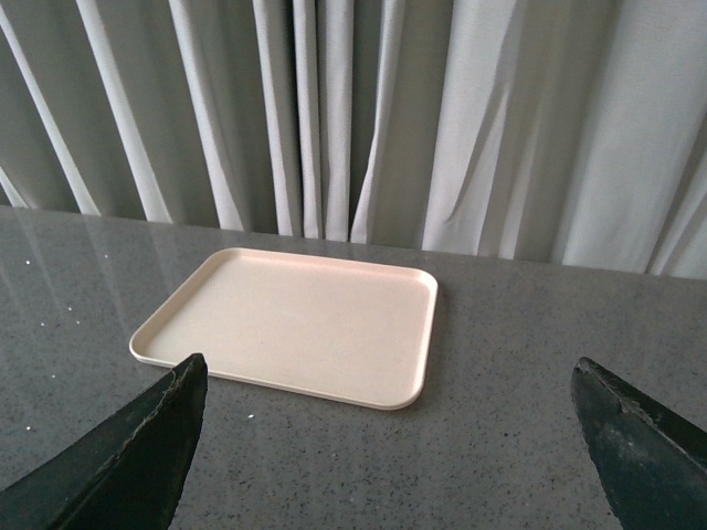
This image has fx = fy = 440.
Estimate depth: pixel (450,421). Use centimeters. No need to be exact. 38 cm.
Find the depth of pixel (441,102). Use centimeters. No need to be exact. 54 cm or so.
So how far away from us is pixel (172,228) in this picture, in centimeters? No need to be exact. Estimated at 71 cm.
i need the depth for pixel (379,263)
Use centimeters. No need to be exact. 61 cm or so.
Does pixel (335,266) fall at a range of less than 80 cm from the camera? yes
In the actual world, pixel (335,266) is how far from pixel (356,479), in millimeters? About 306 mm apart.
